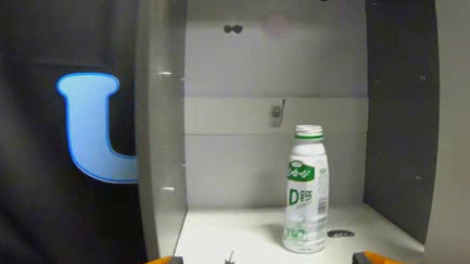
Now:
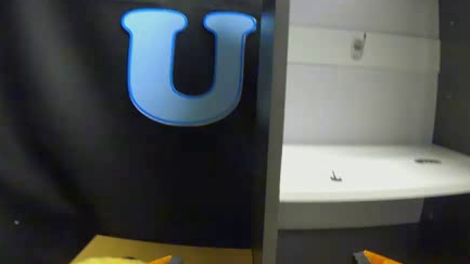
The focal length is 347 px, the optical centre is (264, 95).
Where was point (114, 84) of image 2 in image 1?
[56, 144]
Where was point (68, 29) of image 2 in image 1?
[11, 92]
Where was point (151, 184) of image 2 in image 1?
[99, 236]
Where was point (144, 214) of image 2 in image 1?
[97, 263]
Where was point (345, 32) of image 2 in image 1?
[263, 99]
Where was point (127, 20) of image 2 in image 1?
[62, 84]
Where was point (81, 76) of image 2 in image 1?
[26, 137]
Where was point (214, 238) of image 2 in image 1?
out of view
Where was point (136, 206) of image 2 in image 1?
[88, 256]
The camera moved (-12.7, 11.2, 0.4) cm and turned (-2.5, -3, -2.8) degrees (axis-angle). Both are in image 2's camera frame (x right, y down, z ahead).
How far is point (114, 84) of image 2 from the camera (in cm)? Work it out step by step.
In image 1: (56, 144)
Lens distortion: too large to triangulate
Depth by eye: about 76.5 cm
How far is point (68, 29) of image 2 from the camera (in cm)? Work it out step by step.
In image 1: (11, 92)
Lens distortion: too large to triangulate
Depth by eye: about 75.1 cm
